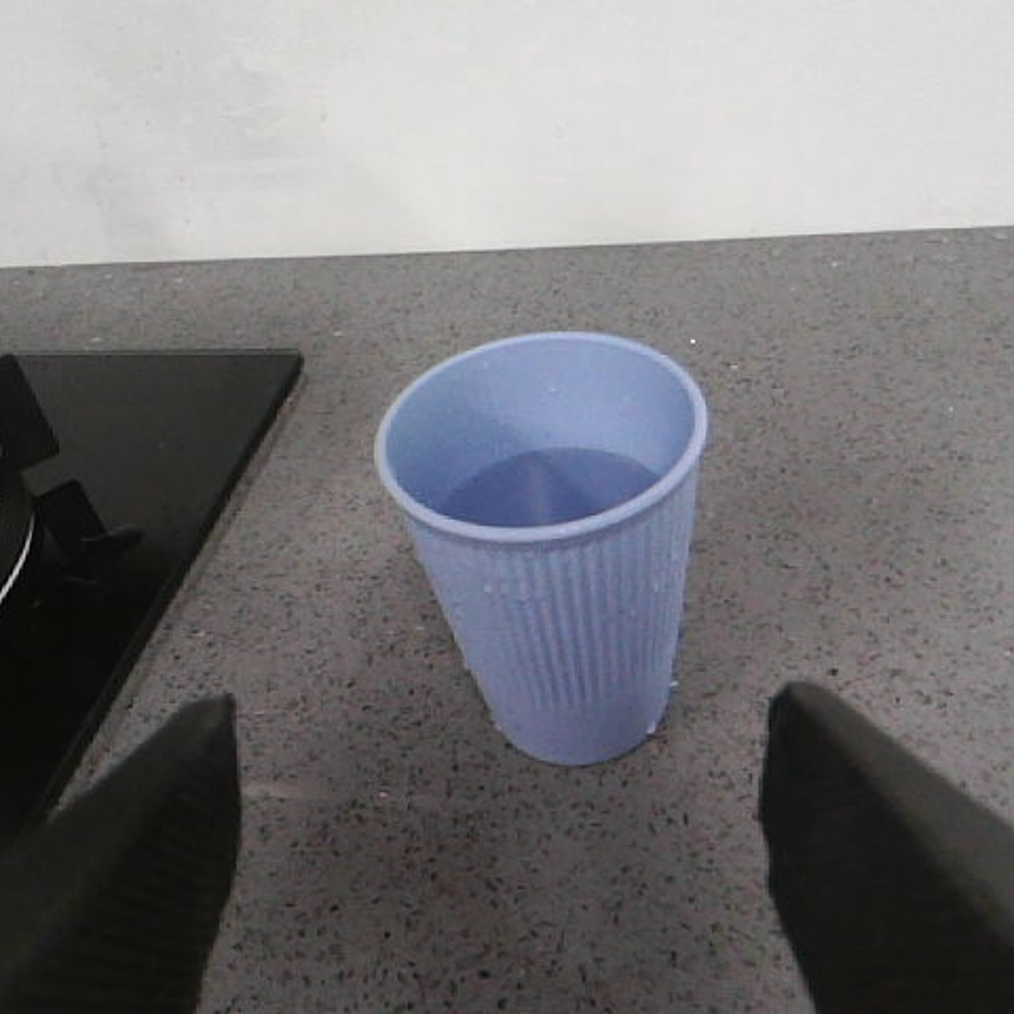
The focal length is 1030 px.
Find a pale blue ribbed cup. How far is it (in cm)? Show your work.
Pixel: (535, 459)
Edge pixels: (501, 732), (556, 332)
Size in the image = sqrt((556 - 501)**2 + (732 - 332)**2) = 404 px
Physical size ~ 11.7 cm
Depth = focal length * physical size / size in the image = 1030 * 11.7 / 404 = 29.8 cm
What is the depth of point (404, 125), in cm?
52.5
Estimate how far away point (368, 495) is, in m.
0.41
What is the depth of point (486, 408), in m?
0.29
